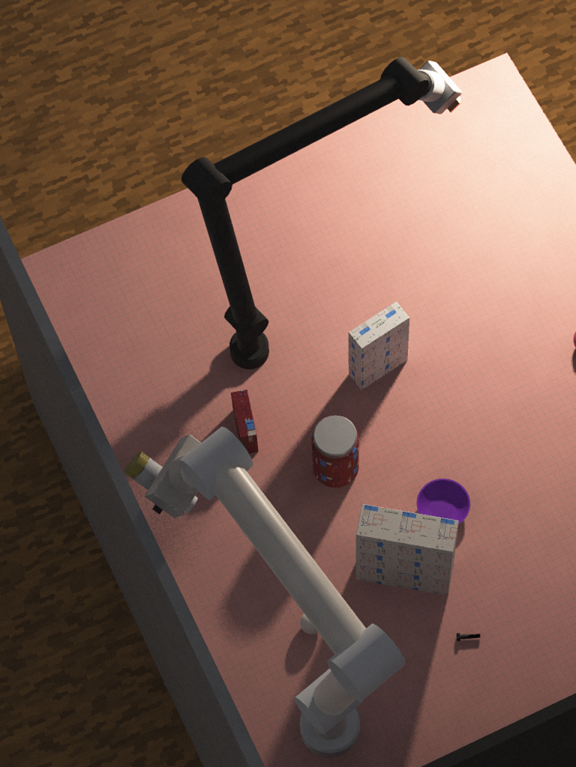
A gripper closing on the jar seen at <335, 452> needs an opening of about 0.08 m.
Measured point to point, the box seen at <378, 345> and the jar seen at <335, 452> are 0.21 m apart.
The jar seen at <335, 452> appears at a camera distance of 3.72 m.
